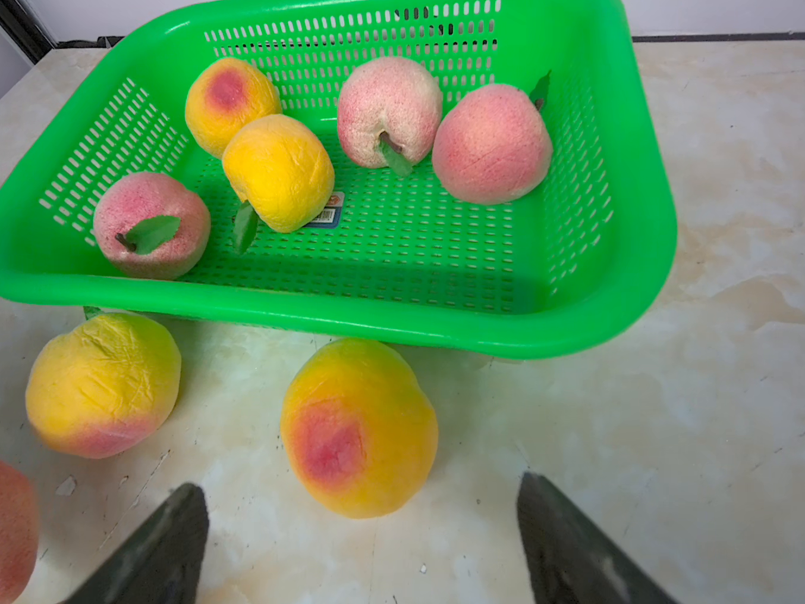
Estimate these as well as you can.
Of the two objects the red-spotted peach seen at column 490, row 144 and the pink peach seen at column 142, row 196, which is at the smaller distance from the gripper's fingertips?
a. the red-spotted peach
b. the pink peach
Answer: a
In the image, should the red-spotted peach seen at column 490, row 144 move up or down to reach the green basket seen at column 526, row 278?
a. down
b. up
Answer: a
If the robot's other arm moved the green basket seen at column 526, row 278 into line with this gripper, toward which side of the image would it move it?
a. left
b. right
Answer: a
